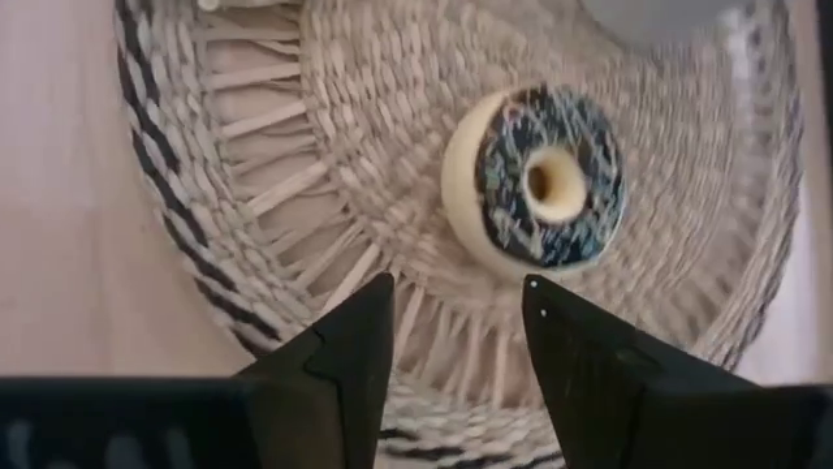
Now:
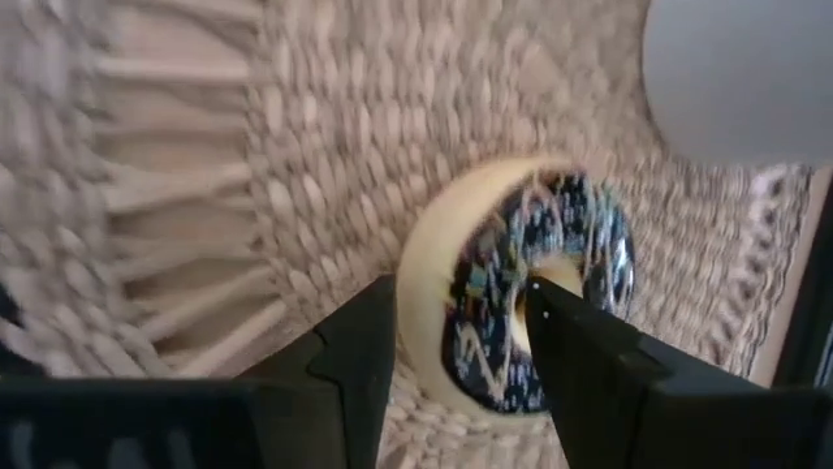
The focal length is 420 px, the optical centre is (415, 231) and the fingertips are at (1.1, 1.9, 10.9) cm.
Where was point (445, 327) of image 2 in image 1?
[482, 216]
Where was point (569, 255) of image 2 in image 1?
[555, 142]
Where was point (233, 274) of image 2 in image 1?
[338, 234]
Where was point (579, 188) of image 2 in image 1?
[544, 93]
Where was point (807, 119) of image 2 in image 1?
out of view
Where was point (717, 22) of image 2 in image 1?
out of view
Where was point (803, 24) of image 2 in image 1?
out of view
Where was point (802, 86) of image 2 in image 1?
out of view
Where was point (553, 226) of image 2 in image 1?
[534, 125]
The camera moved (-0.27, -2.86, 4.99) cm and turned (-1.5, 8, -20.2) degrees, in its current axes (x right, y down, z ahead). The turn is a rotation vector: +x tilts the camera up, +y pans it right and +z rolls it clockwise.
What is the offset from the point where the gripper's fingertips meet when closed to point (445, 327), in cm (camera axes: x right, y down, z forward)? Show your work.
In image 1: (482, 216)
Lens distortion: small
Corrected for the turn = (482, 216) rotated by (1.5, -8, 20.2) degrees = (427, 219)
Disparity in y = 219 - 327 = -108 px
Pixels from centre = 219 - 231 = -12 px
Depth = (focal length * move down - pixels from centre * move ahead) / disparity = (420 * (-2.86) - (-12) * 4.99) / (-108) = (-1201.2 - (-59.88)) / (-108) = -1141.32 / (-108) = 10.6 cm
Right of the camera = (x - centre x) * depth / focal length = (445 - 415) * 10.6 / 420 = 0.8 cm
Down from the camera = (y - centre y) * depth / focal length = (327 - 231) * 10.6 / 420 = 2.4 cm
From the fingertips = (right, down, depth) - fingertips = (0.8, 2.4, 10.6) - (1.1, 1.9, 10.9) = (-0.3, 0.5, -0.3) cm
Between the fingers? yes
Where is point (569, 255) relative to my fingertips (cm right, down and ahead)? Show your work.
In image 1: (555, 142)
Lens distortion: small
Corrected for the turn = (555, 142) rotated by (1.5, -8, 20.2) degrees = (517, 176)
Disparity in y = 176 - 255 = -79 px
Pixels from centre = 176 - 231 = -55 px
Depth = (focal length * move down - pixels from centre * move ahead) / disparity = (420 * (-2.86) - (-55) * 4.99) / (-79) = (-1201.2 - (-274.45)) / (-79) = -926.75 / (-79) = 11.7 cm
Right of the camera = (x - centre x) * depth / focal length = (569 - 415) * 11.7 / 420 = 4.3 cm
Down from the camera = (y - centre y) * depth / focal length = (255 - 231) * 11.7 / 420 = 0.7 cm
From the fingertips = (right, down, depth) - fingertips = (4.3, 0.7, 11.7) - (1.1, 1.9, 10.9) = (3.2, -1.2, 0.8) cm
Between the fingers? maybe
